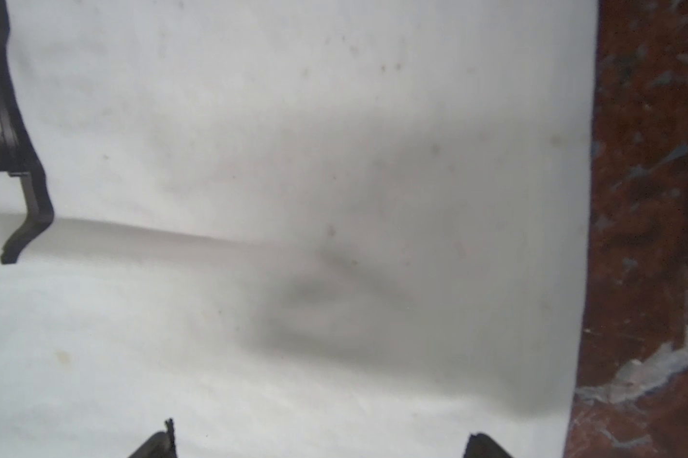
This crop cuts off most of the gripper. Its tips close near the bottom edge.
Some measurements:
The white cloth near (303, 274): how far above or below the gripper axis, as the wrist camera sees it? Give it in cm. No need to be exact. Use a full sentence.
Answer: Aligning the fingers with the white cloth, as seen in the wrist camera, takes a vertical move of 3 centimetres up.
Given the gripper's current pointing direction, how far ahead of the fingertips is the white cloth? Give it in cm. No need to be exact. Use a full sentence.
Answer: In the pointing direction, the distance still to close between the jaws and the white cloth is 5 centimetres.
